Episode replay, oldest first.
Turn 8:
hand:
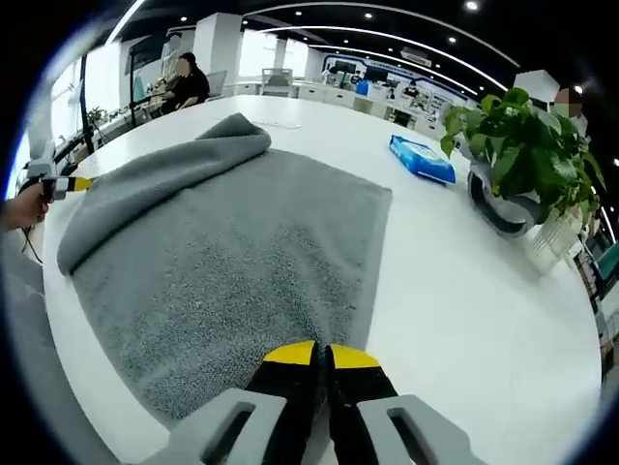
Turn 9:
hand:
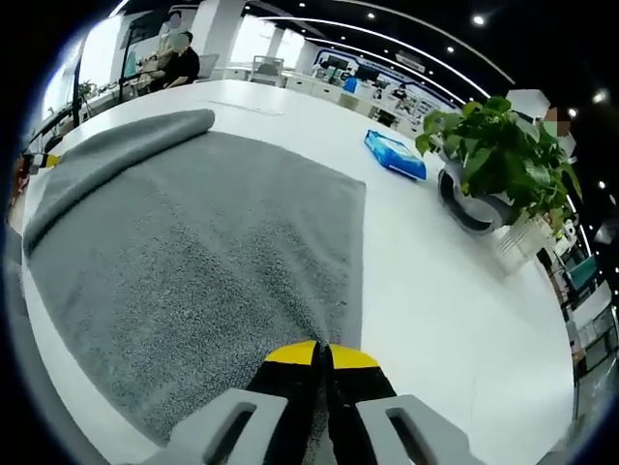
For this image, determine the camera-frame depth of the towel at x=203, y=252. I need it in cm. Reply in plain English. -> The camera is 12.9 centimetres from the towel at x=203, y=252.
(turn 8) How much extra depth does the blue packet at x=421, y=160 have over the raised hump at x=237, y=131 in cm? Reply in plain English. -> Just about 6.7 centimetres.
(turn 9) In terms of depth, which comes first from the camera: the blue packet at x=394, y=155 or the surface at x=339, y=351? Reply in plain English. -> The surface at x=339, y=351 is closest.
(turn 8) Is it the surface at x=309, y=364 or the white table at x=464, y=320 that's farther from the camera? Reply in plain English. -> It's the white table at x=464, y=320.
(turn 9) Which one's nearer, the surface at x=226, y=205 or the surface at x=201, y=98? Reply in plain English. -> That would be the surface at x=226, y=205.
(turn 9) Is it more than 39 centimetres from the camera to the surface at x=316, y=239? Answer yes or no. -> No.
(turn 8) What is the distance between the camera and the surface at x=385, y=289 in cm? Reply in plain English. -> Estimated at 15.6 centimetres.
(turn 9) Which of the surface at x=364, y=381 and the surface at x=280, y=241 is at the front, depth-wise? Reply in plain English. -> The surface at x=364, y=381 is closer.
